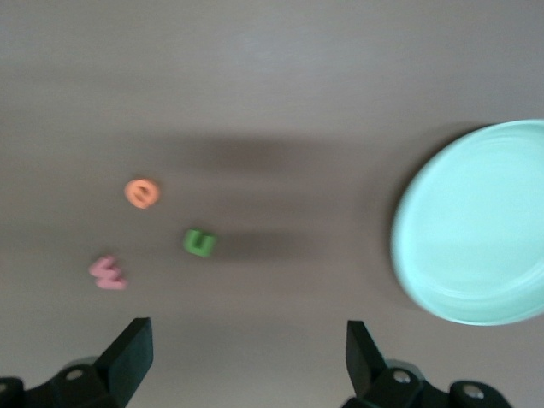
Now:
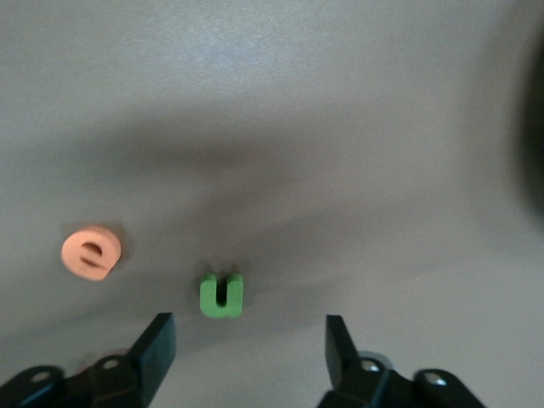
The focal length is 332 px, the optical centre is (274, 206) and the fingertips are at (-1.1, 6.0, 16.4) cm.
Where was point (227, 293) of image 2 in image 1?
[203, 242]
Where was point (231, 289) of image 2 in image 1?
[207, 241]
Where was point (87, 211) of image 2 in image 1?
[150, 171]
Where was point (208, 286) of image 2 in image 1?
[194, 234]
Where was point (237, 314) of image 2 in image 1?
[206, 255]
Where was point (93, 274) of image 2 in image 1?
[138, 204]
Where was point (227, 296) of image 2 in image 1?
[203, 243]
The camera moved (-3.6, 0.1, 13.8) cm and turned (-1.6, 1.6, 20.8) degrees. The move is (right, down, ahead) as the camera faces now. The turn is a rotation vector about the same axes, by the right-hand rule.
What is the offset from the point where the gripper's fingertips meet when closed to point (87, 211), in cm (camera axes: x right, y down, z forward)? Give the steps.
In image 1: (150, 171)
Lens distortion: small
With the camera's turn undone = (150, 171) rotated by (1.6, -1.6, -20.8) degrees = (133, 210)
Shift in x = 133 − 87 = 46 px
Pixels from centre = 133 − 274 = -141 px
Depth = (focal length × move right − pixels from centre × move ahead) ÷ shift = (332 × (-3.6) − (-141) × 13.8) ÷ 46 = (-1195.2 − (-1945.8)) ÷ 46 = 750.6 ÷ 46 = 16.3 cm
Right of the camera = (x − centre x) × depth ÷ focal length = (87 − 274) × 16.3 ÷ 332 = -9.2 cm
Down from the camera = (y − centre y) × depth ÷ focal length = (211 − 206) × 16.3 ÷ 332 = 0.2 cm
From the fingertips = (right, down, depth) − fingertips = (-9.2, 0.2, 16.3) − (-1.1, 6.0, 16.4) = (-8.1, -5.8, -0.1) cm
Between the fingers? no
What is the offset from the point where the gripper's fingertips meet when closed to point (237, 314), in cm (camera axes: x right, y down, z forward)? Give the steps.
In image 1: (206, 255)
Lens distortion: small
With the camera's turn undone = (206, 255) rotated by (1.6, -1.6, -20.8) degrees = (217, 269)
Shift in y = 269 − 314 = -45 px
Pixels from centre = 269 − 206 = 63 px
Depth = (focal length × move down − pixels from centre × move ahead) ÷ shift = (332 × 0.1 − 63 × 13.8) ÷ (-45) = (33.2 − 869.4) ÷ (-45) = -836.2 ÷ (-45) = 18.6 cm
Right of the camera = (x − centre x) × depth ÷ focal length = (237 − 274) × 18.6 ÷ 332 = -2.1 cm
Down from the camera = (y − centre y) × depth ÷ focal length = (314 − 206) × 18.6 ÷ 332 = 6.1 cm
From the fingertips = (right, down, depth) − fingertips = (-2.1, 6.1, 18.6) − (-1.1, 6.0, 16.4) = (-1.0, 0.1, 2.2) cm
Between the fingers? no
